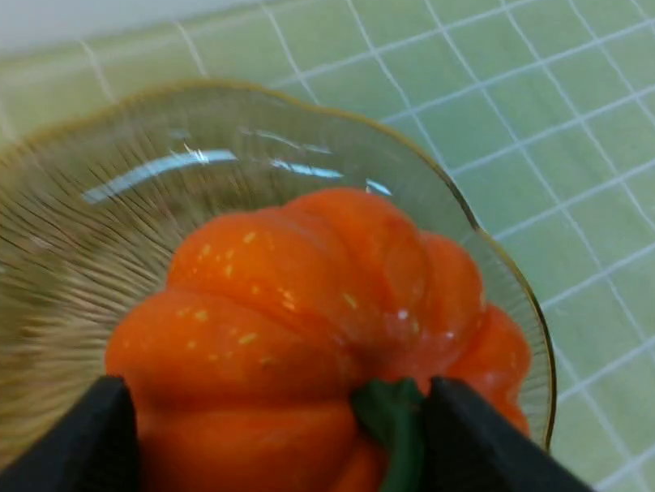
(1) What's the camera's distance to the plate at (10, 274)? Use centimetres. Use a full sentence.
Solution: From the viewpoint of this photo, the plate at (10, 274) is 25.1 cm away.
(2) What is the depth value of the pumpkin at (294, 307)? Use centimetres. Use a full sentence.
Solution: In this image, the depth of the pumpkin at (294, 307) is roughly 11.6 cm.
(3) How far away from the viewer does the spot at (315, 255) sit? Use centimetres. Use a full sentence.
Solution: The spot at (315, 255) appears at a camera distance of 12.3 cm.
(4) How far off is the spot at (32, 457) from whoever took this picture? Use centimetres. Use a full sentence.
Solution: From the look of it, the spot at (32, 457) is 8.6 cm from the camera.
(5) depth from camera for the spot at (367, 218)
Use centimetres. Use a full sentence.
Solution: From the look of it, the spot at (367, 218) is 13.6 cm from the camera.
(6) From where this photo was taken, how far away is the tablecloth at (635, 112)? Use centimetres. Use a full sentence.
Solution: The range from the camera to the tablecloth at (635, 112) is 47.4 cm.
